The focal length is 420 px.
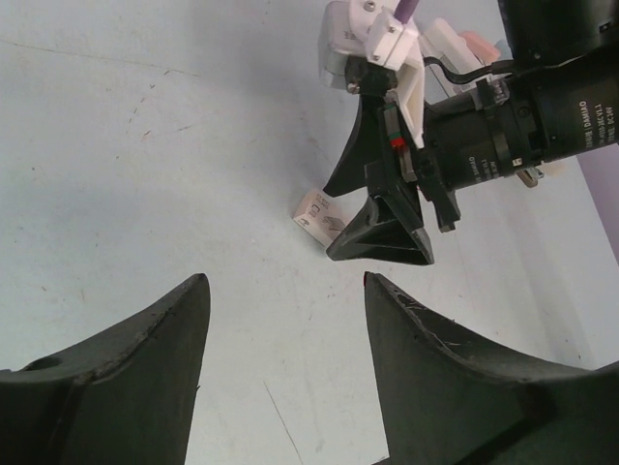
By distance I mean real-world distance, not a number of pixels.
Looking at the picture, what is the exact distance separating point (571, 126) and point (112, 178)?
26.7 centimetres

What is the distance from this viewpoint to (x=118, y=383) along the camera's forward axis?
69mm

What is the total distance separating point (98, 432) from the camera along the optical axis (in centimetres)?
6.2

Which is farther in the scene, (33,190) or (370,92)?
(33,190)

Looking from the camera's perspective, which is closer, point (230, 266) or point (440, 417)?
point (440, 417)

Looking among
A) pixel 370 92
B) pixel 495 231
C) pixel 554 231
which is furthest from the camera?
pixel 554 231

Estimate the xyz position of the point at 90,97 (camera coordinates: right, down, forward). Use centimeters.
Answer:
(-14.6, -9.0, 26.9)

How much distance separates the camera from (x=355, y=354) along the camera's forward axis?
1.085 ft

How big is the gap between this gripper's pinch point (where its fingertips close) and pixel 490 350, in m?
0.080

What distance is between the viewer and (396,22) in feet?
0.630

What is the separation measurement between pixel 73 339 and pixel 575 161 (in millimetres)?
814

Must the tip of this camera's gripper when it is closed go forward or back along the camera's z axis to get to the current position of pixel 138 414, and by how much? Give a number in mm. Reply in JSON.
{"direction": "back", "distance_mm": 70}

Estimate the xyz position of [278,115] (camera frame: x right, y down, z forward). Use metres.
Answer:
(-0.028, -0.102, 0.363)

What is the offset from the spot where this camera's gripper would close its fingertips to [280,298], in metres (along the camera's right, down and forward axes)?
(-0.013, 0.031, 0.157)

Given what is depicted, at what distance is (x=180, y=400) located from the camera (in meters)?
0.108

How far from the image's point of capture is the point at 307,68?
0.406 meters

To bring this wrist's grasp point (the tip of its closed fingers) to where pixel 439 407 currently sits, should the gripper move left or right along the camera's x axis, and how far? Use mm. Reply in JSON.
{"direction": "right", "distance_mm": 32}

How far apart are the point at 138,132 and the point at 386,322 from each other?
236 mm

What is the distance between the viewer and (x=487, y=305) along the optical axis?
45.6cm

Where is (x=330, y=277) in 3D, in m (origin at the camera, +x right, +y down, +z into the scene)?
(0.016, 0.037, 0.340)

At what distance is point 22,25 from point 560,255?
651 millimetres

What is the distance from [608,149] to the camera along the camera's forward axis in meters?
0.755

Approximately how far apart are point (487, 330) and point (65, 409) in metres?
0.454

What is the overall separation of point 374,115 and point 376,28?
0.313ft

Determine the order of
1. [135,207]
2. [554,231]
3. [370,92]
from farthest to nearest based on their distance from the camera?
[554,231] > [135,207] > [370,92]

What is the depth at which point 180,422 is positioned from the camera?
10.8cm

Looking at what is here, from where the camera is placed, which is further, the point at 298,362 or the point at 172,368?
the point at 298,362
